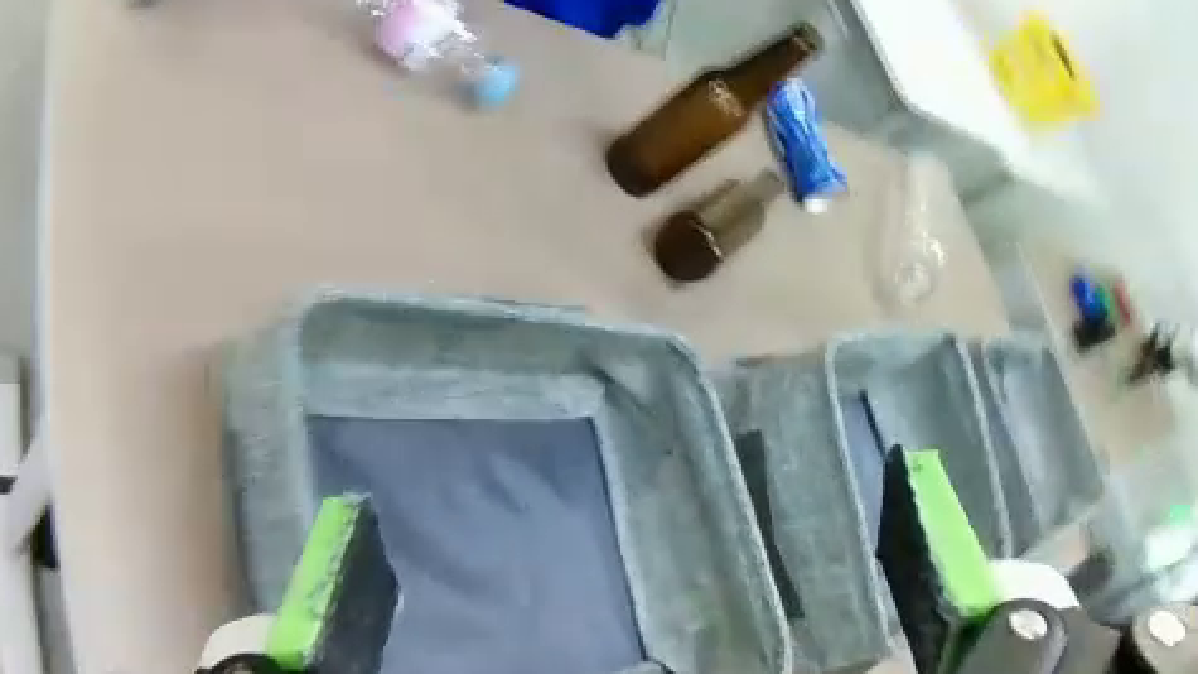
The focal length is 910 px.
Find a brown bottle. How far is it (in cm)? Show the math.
Position in the image: (704, 114)
Opposite edges: (695, 80), (735, 132)
Size in the image = √((735 - 695)² + (132 - 80)²) = 66 px
Physical size ≈ 4.8 cm
Distance from the camera = focal length × physical size / size in the image = 910 × 4.8 / 66 = 66.2 cm
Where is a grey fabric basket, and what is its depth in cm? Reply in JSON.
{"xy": [543, 458], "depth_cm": 52.4}
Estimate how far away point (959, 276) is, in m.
1.142
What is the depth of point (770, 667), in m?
0.480
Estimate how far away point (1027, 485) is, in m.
0.978
